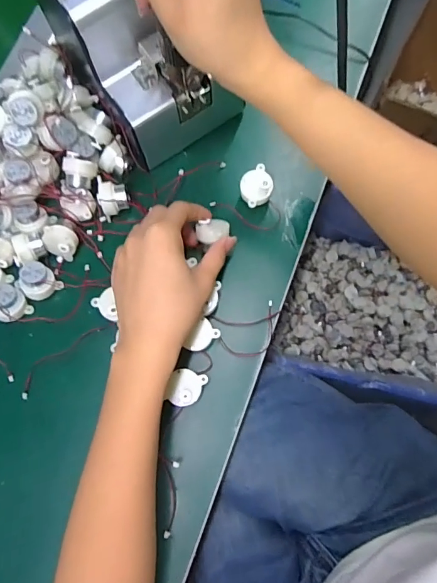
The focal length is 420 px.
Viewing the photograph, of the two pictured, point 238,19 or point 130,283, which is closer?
point 238,19

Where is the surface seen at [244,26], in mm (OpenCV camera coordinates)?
(17, -168, 269)

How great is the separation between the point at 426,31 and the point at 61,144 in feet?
3.693

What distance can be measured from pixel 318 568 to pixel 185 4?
52.3 centimetres

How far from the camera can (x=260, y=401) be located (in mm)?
475

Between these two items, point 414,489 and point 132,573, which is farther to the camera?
point 414,489

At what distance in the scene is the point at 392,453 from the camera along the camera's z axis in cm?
46.0

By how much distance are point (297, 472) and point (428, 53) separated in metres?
1.199

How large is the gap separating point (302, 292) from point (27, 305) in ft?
2.567

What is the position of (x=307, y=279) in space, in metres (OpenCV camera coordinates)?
(0.229, -0.030, 1.093)

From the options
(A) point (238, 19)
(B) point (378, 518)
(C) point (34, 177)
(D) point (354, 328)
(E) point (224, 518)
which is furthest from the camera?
(D) point (354, 328)

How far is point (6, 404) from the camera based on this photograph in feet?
1.289

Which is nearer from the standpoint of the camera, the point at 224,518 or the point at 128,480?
the point at 128,480

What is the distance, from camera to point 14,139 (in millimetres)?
404

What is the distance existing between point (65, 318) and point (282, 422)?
10.10 inches

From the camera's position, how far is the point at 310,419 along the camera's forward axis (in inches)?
18.67

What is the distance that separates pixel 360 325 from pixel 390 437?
1.977ft

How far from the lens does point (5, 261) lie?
41.4 cm

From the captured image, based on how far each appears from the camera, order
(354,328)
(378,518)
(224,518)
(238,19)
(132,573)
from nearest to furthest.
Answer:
(238,19) → (132,573) → (378,518) → (224,518) → (354,328)

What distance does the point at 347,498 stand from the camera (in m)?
0.446

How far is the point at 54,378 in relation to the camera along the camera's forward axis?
41.4 cm

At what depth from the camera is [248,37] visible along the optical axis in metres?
0.273

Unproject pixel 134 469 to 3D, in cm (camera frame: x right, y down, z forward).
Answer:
(-6.2, 13.1, 31.2)
